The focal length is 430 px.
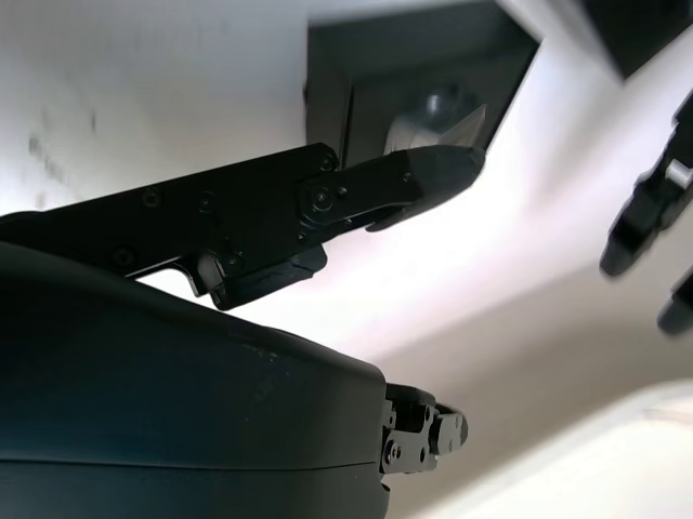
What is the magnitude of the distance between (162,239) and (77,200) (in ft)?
0.447

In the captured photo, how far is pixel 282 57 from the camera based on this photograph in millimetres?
162

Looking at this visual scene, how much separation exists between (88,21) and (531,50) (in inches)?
6.09

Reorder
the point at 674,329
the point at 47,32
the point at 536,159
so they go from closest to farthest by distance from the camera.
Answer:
the point at 47,32, the point at 674,329, the point at 536,159

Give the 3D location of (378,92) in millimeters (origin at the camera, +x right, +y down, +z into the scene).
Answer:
(8, -59, 150)

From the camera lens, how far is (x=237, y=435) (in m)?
0.064

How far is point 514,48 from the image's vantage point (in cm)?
16.2

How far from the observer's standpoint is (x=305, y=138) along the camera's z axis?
0.667 feet

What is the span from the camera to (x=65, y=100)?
14.2 cm

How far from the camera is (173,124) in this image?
0.551 feet

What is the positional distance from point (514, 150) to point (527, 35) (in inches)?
5.67

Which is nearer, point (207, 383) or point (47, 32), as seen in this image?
point (207, 383)

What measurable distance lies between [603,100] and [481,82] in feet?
0.605

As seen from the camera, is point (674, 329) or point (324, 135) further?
point (674, 329)

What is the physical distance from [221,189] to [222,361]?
33mm

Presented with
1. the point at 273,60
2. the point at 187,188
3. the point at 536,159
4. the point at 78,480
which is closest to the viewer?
the point at 78,480

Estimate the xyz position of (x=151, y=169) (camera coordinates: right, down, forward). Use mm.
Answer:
(-88, -39, 182)

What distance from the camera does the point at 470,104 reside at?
0.580 feet

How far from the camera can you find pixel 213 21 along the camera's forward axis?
0.462 feet

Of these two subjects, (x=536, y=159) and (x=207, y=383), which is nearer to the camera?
(x=207, y=383)

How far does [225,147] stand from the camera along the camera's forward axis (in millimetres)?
189

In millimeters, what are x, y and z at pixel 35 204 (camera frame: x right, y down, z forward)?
(-131, -23, 172)

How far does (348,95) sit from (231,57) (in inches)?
1.84
